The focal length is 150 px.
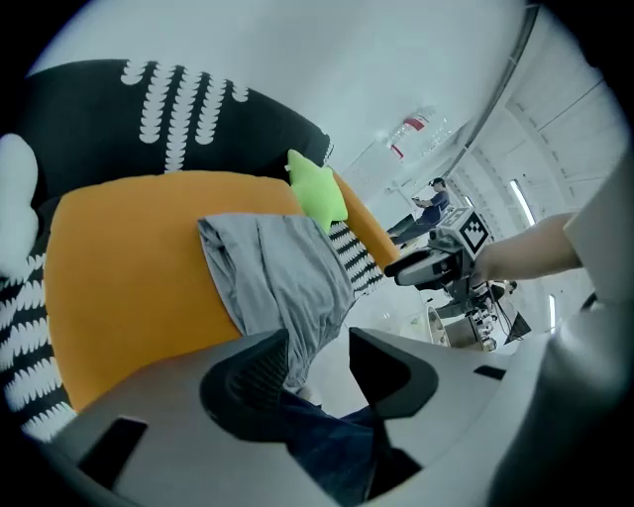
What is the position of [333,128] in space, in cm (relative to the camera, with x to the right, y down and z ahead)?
(7.6, -60.0, 58.4)

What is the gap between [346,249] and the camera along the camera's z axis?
61.1 cm

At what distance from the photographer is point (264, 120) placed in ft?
1.123

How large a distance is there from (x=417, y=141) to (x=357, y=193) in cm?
54.2

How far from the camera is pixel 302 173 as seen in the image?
0.481 m

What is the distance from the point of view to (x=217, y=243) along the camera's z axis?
149 mm

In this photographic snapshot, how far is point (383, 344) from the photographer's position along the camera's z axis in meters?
0.069

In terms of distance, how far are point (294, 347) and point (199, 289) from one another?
13.3cm

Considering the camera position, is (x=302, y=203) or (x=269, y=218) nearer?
(x=269, y=218)

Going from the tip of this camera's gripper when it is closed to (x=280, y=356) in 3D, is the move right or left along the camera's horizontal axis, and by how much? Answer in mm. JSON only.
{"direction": "left", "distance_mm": 30}

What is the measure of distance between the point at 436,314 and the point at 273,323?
1.311 m

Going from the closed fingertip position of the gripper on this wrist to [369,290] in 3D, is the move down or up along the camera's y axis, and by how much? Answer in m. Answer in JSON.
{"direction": "down", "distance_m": 0.102}

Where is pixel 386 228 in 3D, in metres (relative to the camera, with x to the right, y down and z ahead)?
(0.932, -0.353, 1.885)

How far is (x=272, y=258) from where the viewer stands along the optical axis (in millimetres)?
189

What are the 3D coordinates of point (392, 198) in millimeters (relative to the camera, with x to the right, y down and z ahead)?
(951, -708, 1707)

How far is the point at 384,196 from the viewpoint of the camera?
1044mm

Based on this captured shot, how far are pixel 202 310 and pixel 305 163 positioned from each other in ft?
1.754

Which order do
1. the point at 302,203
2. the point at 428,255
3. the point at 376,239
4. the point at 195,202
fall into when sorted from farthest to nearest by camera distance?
the point at 376,239, the point at 302,203, the point at 428,255, the point at 195,202

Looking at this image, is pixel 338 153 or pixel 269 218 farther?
pixel 338 153

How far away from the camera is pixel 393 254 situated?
606 mm

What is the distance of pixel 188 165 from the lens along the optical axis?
0.937 feet

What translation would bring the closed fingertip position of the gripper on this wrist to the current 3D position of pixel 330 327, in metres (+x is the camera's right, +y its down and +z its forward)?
(0.015, 0.076, 0.140)

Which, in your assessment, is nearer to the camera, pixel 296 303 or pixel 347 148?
pixel 296 303

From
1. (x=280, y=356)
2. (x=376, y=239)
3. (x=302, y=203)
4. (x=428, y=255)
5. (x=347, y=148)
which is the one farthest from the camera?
(x=347, y=148)

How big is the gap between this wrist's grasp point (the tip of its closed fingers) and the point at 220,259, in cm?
12.9

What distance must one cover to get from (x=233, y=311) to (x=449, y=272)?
33.3cm

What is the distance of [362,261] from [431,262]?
41.3 cm
